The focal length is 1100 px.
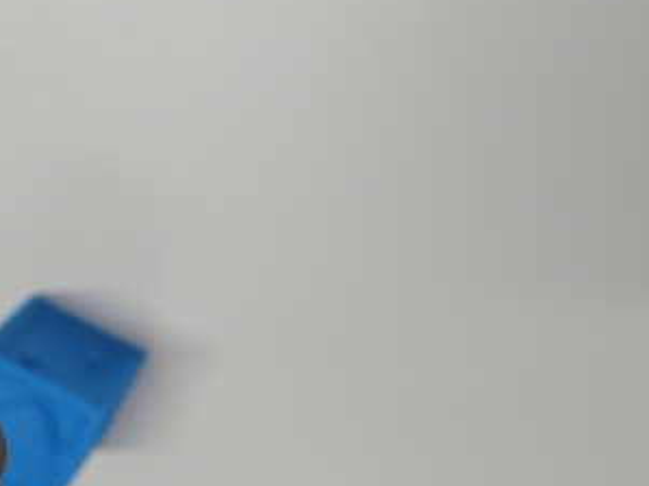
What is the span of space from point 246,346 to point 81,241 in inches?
3.15

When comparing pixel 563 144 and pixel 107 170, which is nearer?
pixel 563 144

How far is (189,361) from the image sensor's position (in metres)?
0.48

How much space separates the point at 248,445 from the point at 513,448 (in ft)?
0.38

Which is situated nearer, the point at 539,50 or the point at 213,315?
the point at 539,50

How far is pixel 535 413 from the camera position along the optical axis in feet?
1.53

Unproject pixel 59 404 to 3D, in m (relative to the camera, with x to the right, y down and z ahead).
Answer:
(-0.098, 0.060, 0.438)

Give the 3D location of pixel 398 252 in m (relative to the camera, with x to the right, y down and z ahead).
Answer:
(0.030, 0.004, 0.452)

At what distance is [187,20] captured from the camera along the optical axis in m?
0.43

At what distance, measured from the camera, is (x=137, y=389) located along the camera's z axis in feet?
1.61

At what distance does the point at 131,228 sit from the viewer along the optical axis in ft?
1.53

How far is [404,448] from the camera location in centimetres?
48.2

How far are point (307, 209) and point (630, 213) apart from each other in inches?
5.17

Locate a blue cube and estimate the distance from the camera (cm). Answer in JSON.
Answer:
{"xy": [42, 398], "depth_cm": 43.8}

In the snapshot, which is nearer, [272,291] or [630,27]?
[630,27]

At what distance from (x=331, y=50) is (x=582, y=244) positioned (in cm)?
12.8

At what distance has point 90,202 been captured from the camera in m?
0.47

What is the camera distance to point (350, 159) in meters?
0.44
